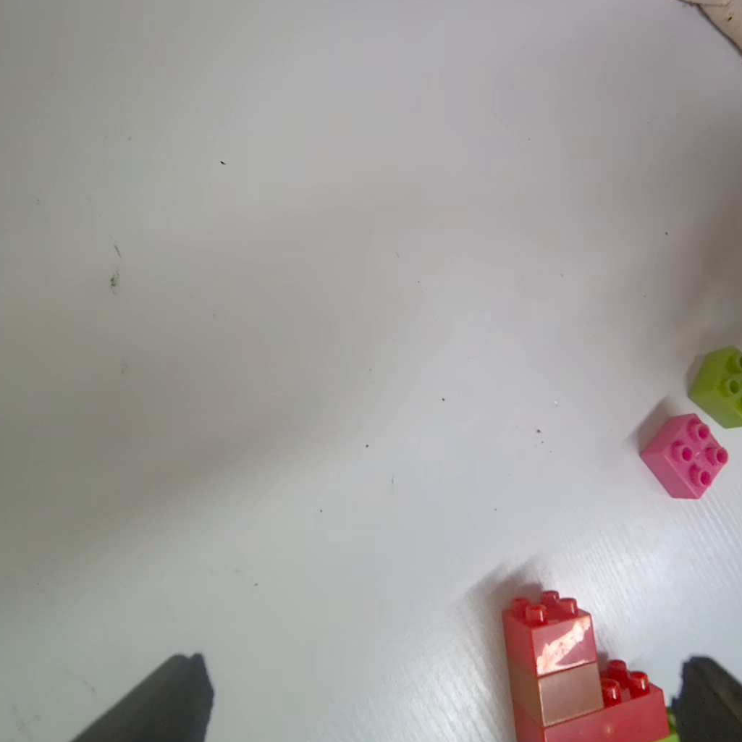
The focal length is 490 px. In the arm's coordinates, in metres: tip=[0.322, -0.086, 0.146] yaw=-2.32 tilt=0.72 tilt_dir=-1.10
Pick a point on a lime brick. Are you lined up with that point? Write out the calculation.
Lime brick: at (731, 382)
Going straight down, the gripper lands at: (359, 584)
Error right in the picture ~ 0.199 m
Error up in the picture ~ 0.095 m
Picture right, in the arm's axes = (cos(yaw), sin(yaw)) = (cos(-2.32), sin(-2.32)) = (-0.681, -0.732)
Picture up, in the arm's axes = (-sin(yaw), cos(yaw)) = (0.732, -0.681)
Move = error right * picture right + error up * picture up = 0.199 * (-0.681, -0.732) + 0.095 * (0.732, -0.681) = (-0.066, -0.210) m
New position = tip + move = (0.322, -0.086) + (-0.066, -0.210) = (0.256, -0.296) m
Distance to move = sqrt((-0.066)**2 + (-0.210)**2) = 0.220 m
Lined up (within 0.02 m)? 0.220 >= 0.02, so no
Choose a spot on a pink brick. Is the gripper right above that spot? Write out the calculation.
Pink brick: at (683, 454)
Going straight down, the gripper lands at: (359, 584)
Error right in the picture ~ 0.168 m
Error up in the picture ~ 0.058 m
Picture right, in the arm's axes = (cos(yaw), sin(yaw)) = (cos(-2.32), sin(-2.32)) = (-0.681, -0.732)
Picture up, in the arm's axes = (-sin(yaw), cos(yaw)) = (0.732, -0.681)
Move = error right * picture right + error up * picture up = 0.168 * (-0.681, -0.732) + 0.058 * (0.732, -0.681) = (-0.072, -0.162) m
New position = tip + move = (0.322, -0.086) + (-0.072, -0.162) = (0.250, -0.248) m
Distance to move = sqrt((-0.072)**2 + (-0.162)**2) = 0.177 m
Lined up (within 0.02 m)? 0.177 >= 0.02, so no
